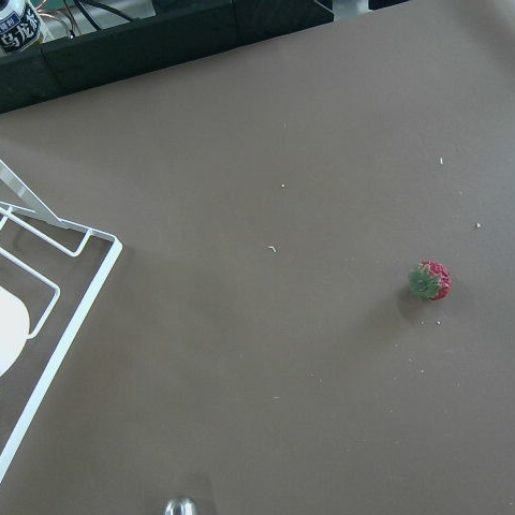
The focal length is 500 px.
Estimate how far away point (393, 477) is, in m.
0.349
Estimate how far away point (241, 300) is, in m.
0.406
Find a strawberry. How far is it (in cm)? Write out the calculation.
Location: (428, 279)
Opposite edges: (409, 281), (451, 281)
Apparent size = 451 - 409 = 42 px
Real size ≈ 3.1 cm
Distance from the camera = focal length · real size / apparent size = 500 · 3.1 / 42 = 36.9 cm
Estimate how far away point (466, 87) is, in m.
0.494
